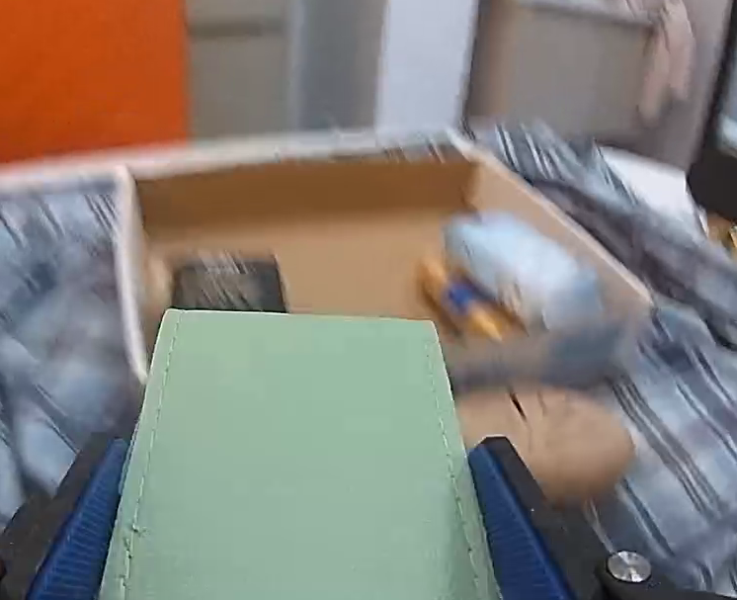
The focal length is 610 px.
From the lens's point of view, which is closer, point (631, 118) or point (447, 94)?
point (447, 94)

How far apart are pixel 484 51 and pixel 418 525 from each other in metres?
1.543

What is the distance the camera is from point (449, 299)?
30.8 cm

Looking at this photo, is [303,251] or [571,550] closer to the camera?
[571,550]

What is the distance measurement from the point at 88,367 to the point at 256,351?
0.154 m

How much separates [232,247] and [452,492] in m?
0.258

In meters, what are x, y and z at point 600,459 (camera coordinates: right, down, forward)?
(0.083, 0.056, 0.198)

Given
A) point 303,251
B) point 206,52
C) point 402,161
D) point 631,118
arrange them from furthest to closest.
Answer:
point 631,118, point 206,52, point 402,161, point 303,251

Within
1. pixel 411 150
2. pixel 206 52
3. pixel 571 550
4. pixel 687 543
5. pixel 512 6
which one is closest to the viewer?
pixel 571 550

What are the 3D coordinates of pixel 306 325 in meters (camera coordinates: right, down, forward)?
(-0.015, 0.006, 0.148)

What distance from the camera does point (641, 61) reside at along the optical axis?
162.7 cm

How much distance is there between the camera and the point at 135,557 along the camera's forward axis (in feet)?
0.312

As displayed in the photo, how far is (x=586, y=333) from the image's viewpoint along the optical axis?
0.267 metres

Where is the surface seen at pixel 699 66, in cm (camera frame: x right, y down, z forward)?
(114.4, -76.5, 172.6)

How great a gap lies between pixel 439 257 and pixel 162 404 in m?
0.265

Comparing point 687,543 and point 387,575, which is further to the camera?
point 687,543

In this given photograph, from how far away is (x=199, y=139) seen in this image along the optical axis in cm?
109.9

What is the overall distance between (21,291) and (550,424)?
0.256m

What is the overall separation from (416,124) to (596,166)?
0.957 meters

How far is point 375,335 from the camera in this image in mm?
149

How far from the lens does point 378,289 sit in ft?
1.087

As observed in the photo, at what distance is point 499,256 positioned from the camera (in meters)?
0.290

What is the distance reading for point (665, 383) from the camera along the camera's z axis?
296mm
